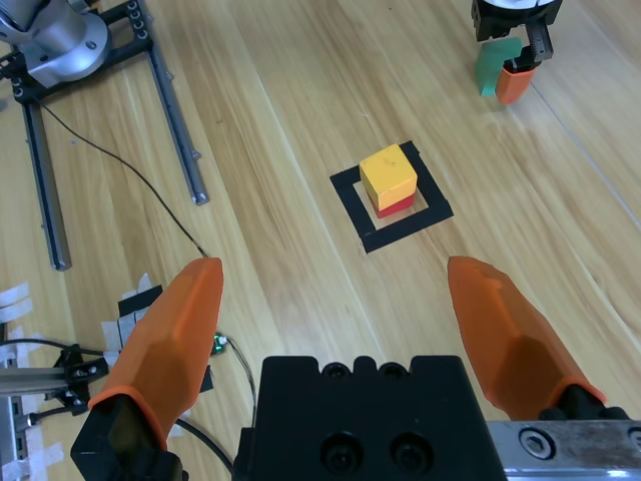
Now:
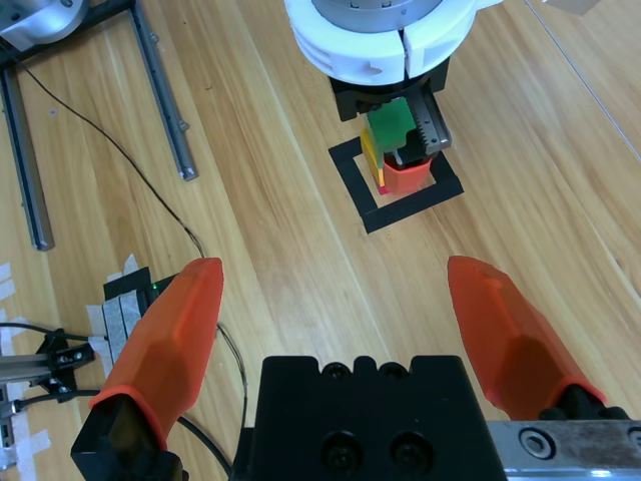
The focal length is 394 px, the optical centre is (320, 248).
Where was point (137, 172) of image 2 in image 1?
[152, 197]
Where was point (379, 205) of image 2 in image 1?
[377, 228]
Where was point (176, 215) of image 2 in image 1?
[191, 236]
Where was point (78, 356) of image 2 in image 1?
[93, 370]
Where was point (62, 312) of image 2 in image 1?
[78, 328]
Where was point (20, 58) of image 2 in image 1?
[43, 94]
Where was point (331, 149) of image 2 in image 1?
[332, 177]
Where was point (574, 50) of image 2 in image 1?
[548, 90]
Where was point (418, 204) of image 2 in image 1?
[412, 226]
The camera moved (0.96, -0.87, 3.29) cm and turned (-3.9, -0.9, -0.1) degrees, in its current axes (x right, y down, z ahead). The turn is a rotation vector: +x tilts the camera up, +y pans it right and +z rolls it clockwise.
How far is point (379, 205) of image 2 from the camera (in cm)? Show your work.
Same point in image 1: (377, 228)
Lens distortion: small
Without the rotation = (377, 228) rotated by (3.9, 0.9, 0.1) degrees = (384, 201)
Disparity in x = 384 - 379 = 5 px, too small to triangulate
Estimated depth ~ 39.2 cm
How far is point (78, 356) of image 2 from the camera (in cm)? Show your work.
Same point in image 1: (93, 370)
Lens distortion: small
Without the rotation = (93, 370) rotated by (3.9, 0.9, 0.1) degrees = (105, 340)
Disparity in x = 105 - 78 = 27 px
Pixels from centre = 105 - 320 = -215 px
Depth = (focal length * move right - pixels from centre * move ahead) / disparity = (394 * 0.96 - (-215) * 3.29) / 27 = (378.24 - (-707.35)) / 27 = 1085.59 / 27 = 40.2 cm
